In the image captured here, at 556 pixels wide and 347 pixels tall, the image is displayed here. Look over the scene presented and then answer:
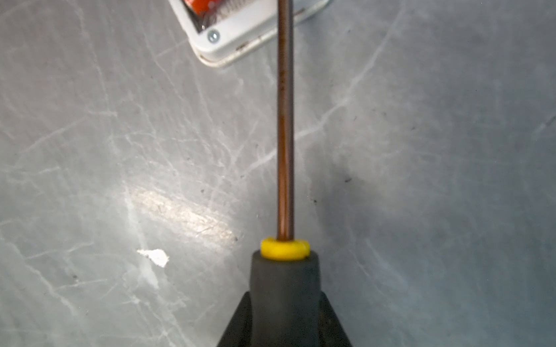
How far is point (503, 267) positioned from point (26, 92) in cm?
20.8

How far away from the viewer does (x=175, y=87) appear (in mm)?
89

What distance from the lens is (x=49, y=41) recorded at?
89 millimetres

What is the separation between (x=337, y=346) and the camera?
64mm

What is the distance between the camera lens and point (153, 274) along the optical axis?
10.1cm

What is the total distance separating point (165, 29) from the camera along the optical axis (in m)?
0.09

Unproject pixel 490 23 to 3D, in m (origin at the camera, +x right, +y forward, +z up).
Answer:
(0.078, 0.080, 0.052)

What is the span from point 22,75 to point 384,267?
0.17 m

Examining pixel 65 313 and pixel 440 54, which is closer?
pixel 440 54

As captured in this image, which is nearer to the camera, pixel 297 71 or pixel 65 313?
pixel 297 71

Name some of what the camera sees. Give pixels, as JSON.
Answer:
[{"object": "screwdriver", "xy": [285, 120]}]

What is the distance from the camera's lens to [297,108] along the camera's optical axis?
8.8cm

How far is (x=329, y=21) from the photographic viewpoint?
8.3 cm

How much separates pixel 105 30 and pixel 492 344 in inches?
8.00

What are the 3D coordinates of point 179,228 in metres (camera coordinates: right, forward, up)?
(-0.042, 0.097, -0.022)

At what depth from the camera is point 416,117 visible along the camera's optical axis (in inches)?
3.39

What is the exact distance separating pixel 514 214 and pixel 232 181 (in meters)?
0.12
